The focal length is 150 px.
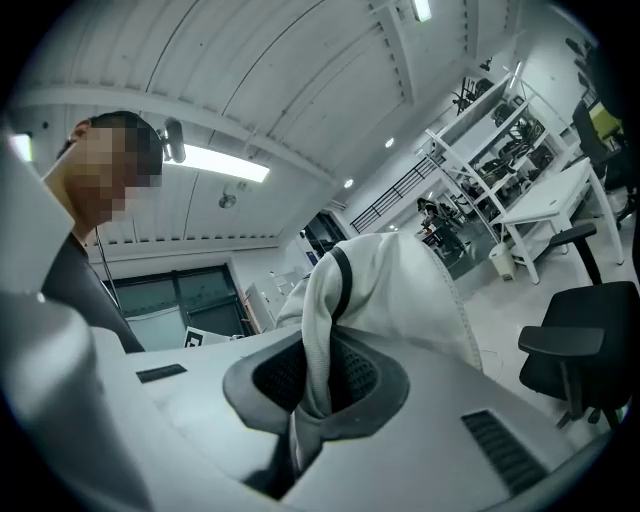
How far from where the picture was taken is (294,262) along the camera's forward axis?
12.095ft

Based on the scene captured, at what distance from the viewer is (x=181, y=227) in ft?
5.687

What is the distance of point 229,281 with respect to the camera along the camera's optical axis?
261.3 centimetres

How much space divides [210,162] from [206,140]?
383mm

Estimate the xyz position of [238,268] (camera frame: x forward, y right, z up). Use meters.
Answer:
(2.550, -1.509, -0.364)

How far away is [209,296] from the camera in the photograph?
2244 mm

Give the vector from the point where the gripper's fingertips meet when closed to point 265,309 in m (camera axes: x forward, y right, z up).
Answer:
(1.898, -0.787, -0.821)

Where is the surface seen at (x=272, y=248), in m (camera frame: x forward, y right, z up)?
(3.481, -1.148, 0.006)

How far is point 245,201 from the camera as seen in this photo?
213.2 centimetres

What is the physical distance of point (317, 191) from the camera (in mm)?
2848

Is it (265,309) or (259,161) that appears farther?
(265,309)

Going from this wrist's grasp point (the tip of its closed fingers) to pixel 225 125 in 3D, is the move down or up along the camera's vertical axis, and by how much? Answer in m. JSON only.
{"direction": "up", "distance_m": 1.147}

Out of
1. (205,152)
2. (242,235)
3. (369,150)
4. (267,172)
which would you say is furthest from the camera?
(242,235)

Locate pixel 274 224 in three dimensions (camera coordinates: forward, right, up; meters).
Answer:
(3.097, -0.982, 0.515)

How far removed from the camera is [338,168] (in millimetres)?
2581

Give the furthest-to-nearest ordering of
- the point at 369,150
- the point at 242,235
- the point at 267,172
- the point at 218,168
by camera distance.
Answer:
the point at 242,235 → the point at 369,150 → the point at 267,172 → the point at 218,168

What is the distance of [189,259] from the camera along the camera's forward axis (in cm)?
200.2

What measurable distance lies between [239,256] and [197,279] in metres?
0.896

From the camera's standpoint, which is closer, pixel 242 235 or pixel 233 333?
pixel 233 333

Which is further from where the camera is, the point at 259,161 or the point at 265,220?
the point at 265,220

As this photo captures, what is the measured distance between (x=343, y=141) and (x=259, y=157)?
53.27 inches

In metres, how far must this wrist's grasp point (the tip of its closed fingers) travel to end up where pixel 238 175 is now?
1.677

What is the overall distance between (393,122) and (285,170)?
201.5 cm

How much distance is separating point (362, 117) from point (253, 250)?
3.161 m

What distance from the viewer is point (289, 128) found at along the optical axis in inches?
59.52

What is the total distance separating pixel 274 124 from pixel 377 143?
1.752 metres

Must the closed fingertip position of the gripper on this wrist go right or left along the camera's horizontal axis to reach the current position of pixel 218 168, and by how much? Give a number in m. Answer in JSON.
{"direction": "left", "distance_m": 0.932}
